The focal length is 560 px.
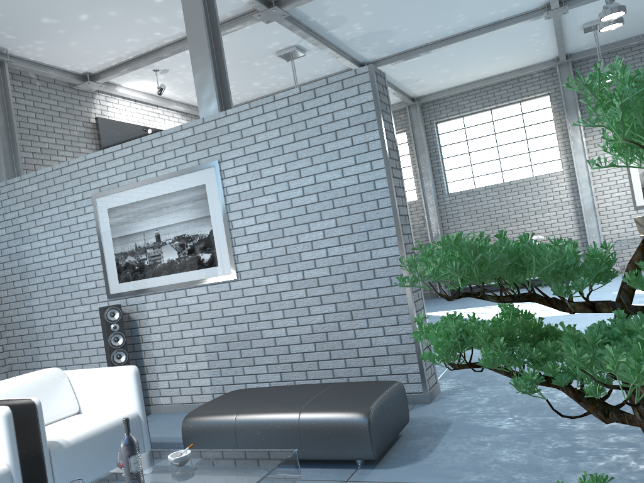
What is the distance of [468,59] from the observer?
30.3 feet

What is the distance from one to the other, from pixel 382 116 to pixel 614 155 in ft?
11.2

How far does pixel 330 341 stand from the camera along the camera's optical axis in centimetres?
433

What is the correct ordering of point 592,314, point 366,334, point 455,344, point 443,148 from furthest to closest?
point 443,148
point 592,314
point 366,334
point 455,344

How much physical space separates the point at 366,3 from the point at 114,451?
540 centimetres

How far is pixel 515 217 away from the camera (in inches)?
419

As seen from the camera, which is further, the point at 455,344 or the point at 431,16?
the point at 431,16

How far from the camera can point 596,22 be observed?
8.36 metres

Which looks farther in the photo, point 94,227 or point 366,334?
point 94,227

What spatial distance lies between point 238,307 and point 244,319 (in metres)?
0.11

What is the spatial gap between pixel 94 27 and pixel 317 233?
368 centimetres

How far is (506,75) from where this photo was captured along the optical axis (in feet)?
34.1

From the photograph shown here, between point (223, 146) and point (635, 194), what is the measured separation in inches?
319

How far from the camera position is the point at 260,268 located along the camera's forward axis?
4569 mm

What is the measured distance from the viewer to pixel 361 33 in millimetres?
7378

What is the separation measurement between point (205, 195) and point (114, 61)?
10.8 ft

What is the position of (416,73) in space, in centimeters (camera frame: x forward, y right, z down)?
(954, 161, -287)

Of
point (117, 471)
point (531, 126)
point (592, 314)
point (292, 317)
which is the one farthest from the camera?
point (531, 126)

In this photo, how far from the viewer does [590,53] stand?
9.78 meters

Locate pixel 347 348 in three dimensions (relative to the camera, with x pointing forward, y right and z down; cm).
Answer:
(427, 19, 82)

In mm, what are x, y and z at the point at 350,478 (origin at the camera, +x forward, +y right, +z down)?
(2902, 149, 1236)

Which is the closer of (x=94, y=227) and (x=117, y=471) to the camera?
(x=117, y=471)

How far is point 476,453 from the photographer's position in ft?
9.71
